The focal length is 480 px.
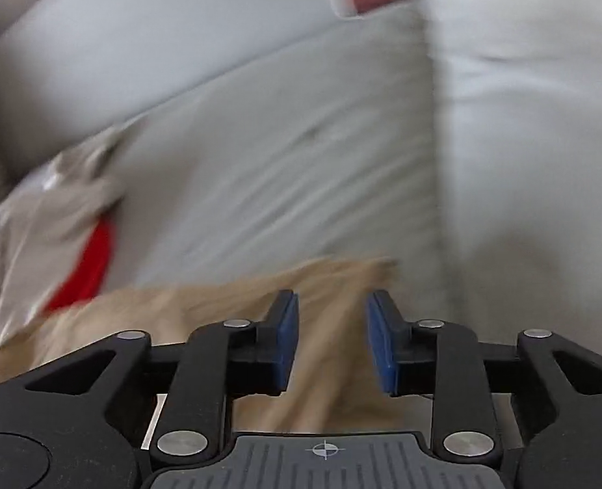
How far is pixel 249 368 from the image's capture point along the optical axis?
9.0cm

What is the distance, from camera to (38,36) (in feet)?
2.38

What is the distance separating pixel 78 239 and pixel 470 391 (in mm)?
472

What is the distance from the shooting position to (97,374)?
8.3 cm

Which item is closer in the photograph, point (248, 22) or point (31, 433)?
point (31, 433)

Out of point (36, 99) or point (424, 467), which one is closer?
point (424, 467)

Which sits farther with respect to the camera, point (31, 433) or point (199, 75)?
point (199, 75)

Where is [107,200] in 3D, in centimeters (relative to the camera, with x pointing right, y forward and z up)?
(-21.8, 51.6, 4.6)

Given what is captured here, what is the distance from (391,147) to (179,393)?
323 mm

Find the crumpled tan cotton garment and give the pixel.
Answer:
(190, 323)

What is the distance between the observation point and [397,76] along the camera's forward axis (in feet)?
1.41

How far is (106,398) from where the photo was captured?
7.0 cm

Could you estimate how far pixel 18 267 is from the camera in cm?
44.2

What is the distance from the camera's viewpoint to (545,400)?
0.225 ft

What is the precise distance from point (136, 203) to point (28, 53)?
50.2 centimetres

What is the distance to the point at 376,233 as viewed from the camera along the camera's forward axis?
12.50 inches

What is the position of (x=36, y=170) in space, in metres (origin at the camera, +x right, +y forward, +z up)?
(-0.536, 0.869, 0.139)

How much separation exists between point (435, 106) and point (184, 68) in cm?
42.8
